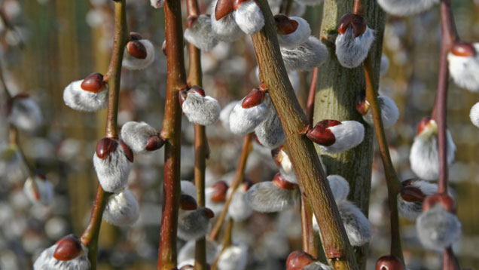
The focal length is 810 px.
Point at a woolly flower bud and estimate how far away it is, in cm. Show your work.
Location: (428, 150)
Edge pixels: (425, 179), (431, 119)
Size in pixels = √((431 − 425)² + (179 − 119)²) = 60 px
Real size ≈ 1.6 cm
Distance from the camera = focal length × real size ÷ size in pixels = 810 × 1.6 ÷ 60 = 21.6 cm
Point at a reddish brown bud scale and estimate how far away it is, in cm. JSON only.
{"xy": [323, 133], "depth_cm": 18.6}
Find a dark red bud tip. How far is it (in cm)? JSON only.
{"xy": [440, 200], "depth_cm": 17.6}
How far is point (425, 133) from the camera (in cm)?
21.6
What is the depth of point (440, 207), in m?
0.175
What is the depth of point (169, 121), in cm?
20.7
